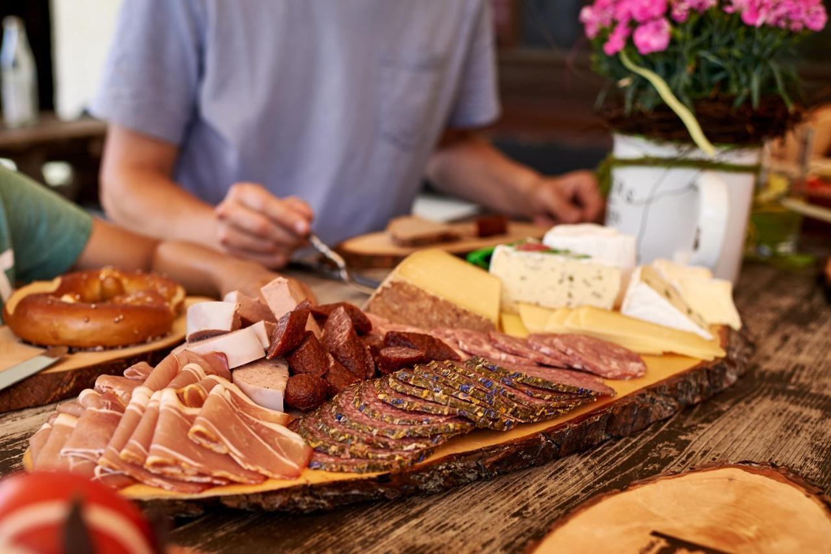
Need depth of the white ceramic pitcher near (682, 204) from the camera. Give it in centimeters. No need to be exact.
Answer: 110 centimeters
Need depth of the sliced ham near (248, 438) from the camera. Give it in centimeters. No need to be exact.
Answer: 72 centimeters
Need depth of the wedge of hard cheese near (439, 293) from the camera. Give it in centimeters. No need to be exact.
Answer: 95 centimeters
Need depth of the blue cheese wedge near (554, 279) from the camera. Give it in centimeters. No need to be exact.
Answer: 98 centimeters
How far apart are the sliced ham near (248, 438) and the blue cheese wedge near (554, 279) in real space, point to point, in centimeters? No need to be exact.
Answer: 35 centimeters
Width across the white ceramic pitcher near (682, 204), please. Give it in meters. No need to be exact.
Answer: 0.11 meters
